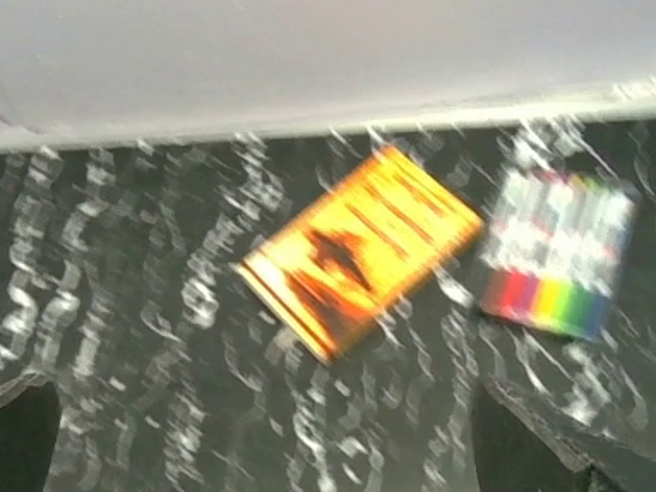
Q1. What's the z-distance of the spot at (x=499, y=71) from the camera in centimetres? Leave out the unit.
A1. 68.8

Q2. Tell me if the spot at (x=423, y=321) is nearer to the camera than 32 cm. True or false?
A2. False

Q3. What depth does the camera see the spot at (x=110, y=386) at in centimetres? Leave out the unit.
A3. 60.7

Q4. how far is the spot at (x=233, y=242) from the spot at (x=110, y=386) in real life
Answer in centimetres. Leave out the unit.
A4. 16.5

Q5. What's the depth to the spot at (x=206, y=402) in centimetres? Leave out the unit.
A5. 58.7

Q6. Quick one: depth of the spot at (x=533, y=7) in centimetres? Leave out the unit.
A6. 63.2

